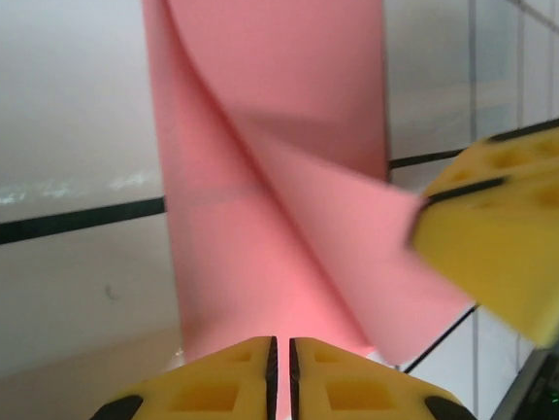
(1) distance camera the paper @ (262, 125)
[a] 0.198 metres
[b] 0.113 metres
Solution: b
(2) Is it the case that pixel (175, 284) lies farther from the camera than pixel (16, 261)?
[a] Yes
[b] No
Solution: a
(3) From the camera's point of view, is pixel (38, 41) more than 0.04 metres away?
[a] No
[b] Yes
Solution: b
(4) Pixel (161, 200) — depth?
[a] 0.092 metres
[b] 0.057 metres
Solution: a
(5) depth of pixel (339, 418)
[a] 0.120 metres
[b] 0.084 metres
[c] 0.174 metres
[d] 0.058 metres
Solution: d
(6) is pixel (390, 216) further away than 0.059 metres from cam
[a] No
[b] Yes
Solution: b
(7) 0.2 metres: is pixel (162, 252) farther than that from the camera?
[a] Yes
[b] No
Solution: b
